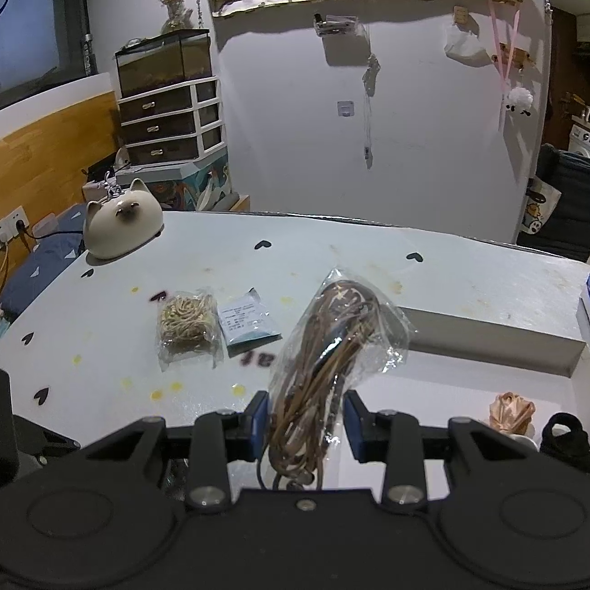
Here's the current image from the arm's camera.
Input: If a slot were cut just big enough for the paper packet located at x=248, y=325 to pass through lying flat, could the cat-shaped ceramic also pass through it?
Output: no
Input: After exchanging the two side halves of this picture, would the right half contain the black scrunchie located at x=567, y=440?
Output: no
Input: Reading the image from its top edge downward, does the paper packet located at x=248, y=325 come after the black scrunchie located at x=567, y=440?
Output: no
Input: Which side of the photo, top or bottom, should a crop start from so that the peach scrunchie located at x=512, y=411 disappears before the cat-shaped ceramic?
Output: bottom
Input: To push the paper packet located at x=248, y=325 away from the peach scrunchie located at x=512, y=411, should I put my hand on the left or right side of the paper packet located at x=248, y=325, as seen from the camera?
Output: right
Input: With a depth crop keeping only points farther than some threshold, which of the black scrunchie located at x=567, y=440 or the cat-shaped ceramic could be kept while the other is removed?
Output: the cat-shaped ceramic
